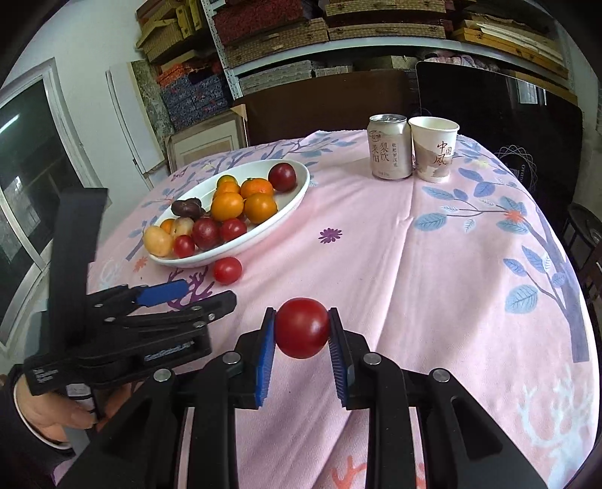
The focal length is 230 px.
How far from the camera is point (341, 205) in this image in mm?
286

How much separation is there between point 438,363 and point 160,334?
173mm

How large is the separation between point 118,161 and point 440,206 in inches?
61.84

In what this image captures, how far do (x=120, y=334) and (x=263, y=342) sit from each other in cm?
7.4

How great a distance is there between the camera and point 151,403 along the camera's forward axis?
50mm

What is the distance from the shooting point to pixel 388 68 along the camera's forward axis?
0.734 meters

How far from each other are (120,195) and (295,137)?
1.094 meters

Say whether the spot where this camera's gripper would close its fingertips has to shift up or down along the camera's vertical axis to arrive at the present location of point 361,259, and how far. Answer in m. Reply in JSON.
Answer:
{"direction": "up", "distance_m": 0.033}

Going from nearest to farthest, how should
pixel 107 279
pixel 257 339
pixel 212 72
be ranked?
pixel 257 339, pixel 107 279, pixel 212 72

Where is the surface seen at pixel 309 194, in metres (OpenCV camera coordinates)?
(0.010, -0.088, 0.323)

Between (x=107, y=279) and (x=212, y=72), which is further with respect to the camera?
(x=212, y=72)

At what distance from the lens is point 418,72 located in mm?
609

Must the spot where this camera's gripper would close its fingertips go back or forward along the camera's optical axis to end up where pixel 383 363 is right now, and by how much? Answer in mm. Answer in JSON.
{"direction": "back", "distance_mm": 57}

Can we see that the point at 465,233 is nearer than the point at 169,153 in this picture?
Yes

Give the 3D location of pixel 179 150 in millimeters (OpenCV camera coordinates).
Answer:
(-787, -679, 1219)

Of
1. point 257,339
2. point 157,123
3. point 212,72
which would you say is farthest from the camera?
point 157,123

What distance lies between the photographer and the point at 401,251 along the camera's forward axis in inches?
8.22

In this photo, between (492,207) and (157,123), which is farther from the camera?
(157,123)

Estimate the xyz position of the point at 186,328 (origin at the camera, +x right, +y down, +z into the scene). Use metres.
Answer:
(-0.065, 0.040, 0.114)

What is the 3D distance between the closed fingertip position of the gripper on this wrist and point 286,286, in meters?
0.088

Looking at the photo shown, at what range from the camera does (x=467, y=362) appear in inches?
4.60

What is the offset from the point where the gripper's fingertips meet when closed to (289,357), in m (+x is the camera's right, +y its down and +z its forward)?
(-0.011, 0.040, 0.035)

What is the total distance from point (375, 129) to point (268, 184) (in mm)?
163

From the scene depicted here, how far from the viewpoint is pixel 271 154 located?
0.472 m

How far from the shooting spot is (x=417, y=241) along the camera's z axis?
0.692 feet

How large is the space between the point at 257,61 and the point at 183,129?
649 millimetres

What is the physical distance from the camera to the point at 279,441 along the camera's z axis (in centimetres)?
11.8
